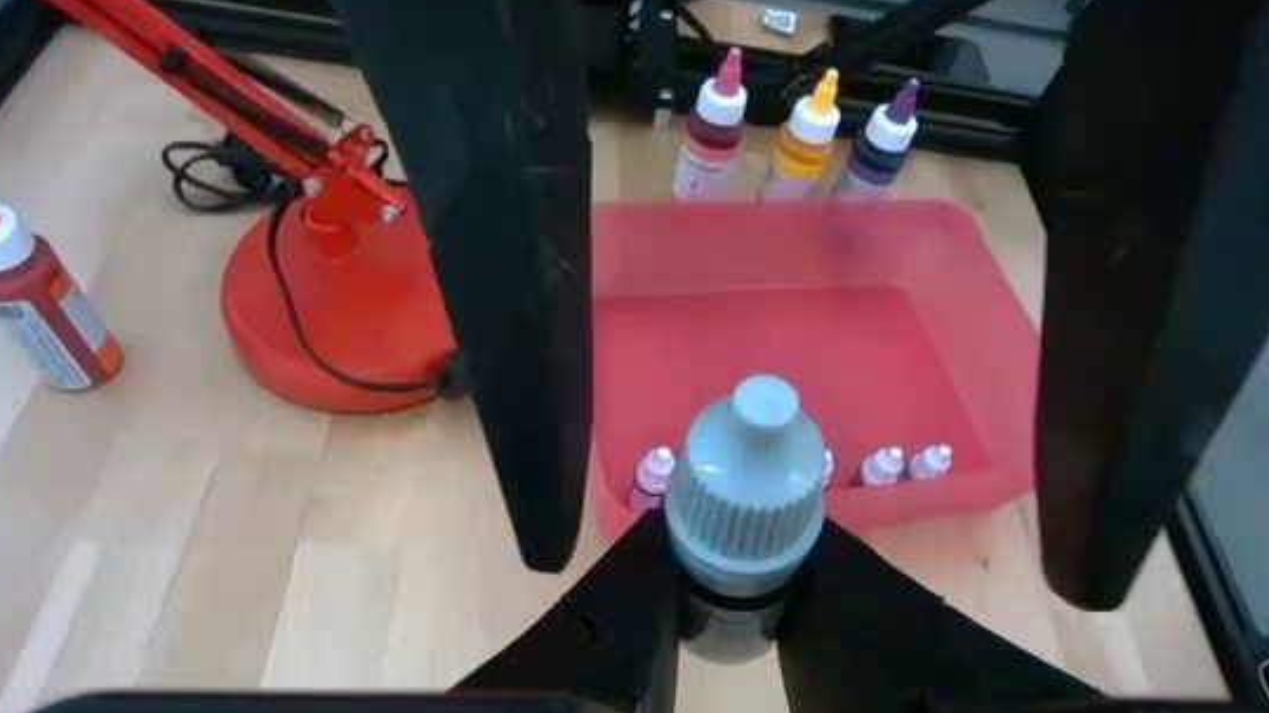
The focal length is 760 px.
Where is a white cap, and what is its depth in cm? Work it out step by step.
Location: (742, 504)
Opposite edges: (672, 485), (820, 485)
Size in the image = 820 - 672 = 148 px
Physical size ~ 1.6 cm
Depth = focal length * physical size / size in the image = 760 * 1.6 / 148 = 8.2 cm
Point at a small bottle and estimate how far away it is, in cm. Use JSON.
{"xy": [10, 274], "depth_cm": 31.0}
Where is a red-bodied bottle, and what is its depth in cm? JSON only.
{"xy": [712, 140], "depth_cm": 45.2}
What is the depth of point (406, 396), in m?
0.385
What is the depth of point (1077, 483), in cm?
8.4
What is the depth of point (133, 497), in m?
0.347
